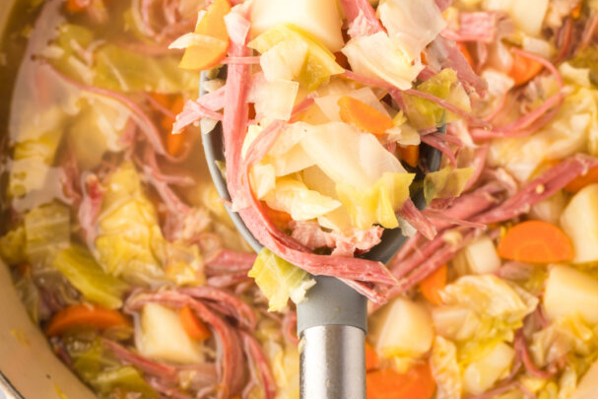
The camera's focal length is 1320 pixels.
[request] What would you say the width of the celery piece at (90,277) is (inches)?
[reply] 0.5
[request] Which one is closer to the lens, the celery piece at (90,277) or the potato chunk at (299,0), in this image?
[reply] potato chunk
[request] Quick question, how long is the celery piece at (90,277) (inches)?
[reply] 1.2
